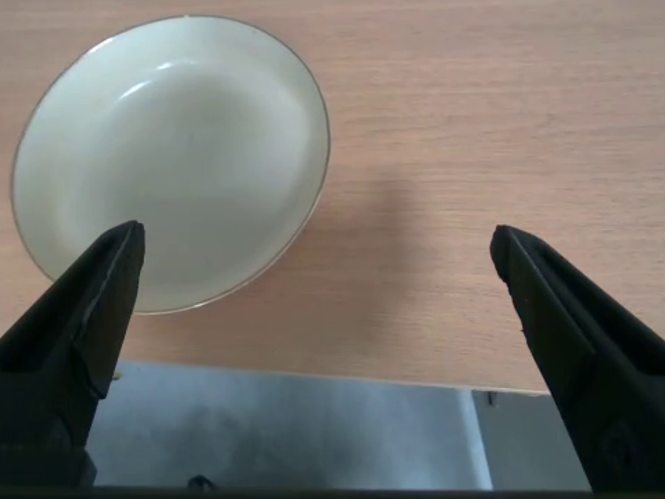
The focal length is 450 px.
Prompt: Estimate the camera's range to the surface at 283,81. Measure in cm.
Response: 20.4

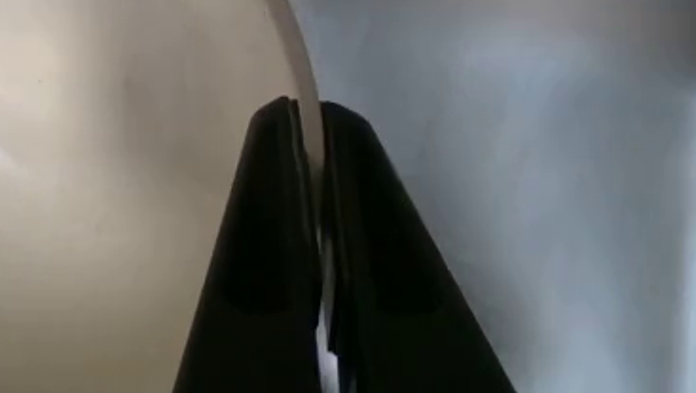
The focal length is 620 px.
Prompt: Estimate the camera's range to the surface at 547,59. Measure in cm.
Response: 67.2

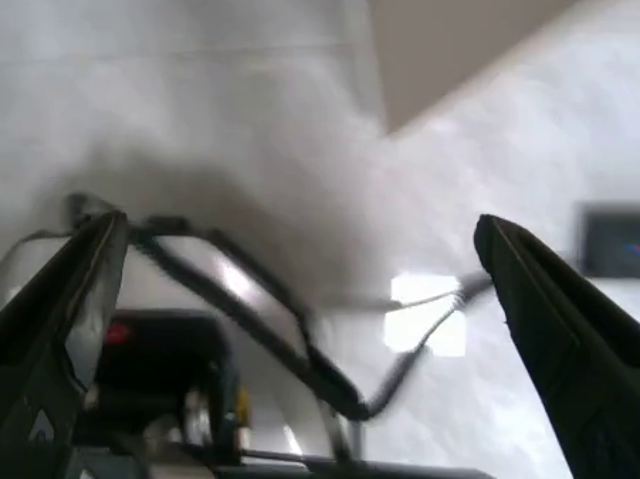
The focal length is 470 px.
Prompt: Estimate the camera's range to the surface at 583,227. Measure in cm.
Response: 73.2

